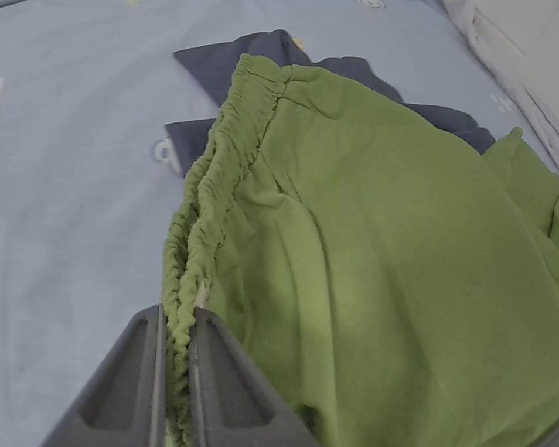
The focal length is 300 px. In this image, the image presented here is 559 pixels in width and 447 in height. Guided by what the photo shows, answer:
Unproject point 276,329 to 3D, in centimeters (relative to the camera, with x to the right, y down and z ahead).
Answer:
(0.0, 5.1, 15.2)

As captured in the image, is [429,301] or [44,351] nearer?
[44,351]

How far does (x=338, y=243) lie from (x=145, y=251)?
109mm

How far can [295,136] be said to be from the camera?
7.45 inches

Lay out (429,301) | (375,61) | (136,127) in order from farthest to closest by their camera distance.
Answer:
(375,61) > (136,127) > (429,301)

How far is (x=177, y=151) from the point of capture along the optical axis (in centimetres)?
18.5

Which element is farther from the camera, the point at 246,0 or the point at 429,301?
the point at 246,0

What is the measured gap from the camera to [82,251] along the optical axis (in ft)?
0.500

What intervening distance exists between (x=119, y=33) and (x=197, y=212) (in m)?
0.264

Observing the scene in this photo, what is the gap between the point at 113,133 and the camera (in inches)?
7.59

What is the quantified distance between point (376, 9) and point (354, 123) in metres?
0.345

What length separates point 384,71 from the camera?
0.316m

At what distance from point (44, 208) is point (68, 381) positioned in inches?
4.19

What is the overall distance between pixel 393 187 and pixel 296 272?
0.258 feet

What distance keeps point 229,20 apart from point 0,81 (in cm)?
26.5

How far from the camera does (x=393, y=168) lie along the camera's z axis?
0.192m

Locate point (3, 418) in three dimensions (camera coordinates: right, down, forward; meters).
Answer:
(-0.126, 0.112, 0.103)

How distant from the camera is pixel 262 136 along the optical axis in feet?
0.589

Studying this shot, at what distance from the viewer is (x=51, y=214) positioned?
154 mm

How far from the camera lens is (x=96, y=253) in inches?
6.11

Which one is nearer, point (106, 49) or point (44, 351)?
point (44, 351)

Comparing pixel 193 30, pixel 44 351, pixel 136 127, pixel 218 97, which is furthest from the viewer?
pixel 193 30

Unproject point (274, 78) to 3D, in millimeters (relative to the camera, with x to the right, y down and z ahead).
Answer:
(1, -90, 181)
